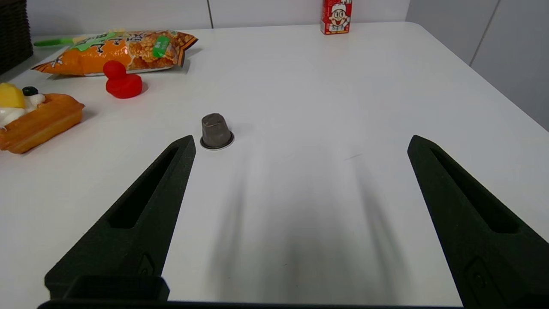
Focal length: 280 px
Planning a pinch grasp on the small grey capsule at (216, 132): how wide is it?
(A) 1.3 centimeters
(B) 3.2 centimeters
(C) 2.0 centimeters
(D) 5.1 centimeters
(B)
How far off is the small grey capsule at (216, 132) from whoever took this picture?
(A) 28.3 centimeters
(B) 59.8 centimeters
(A)
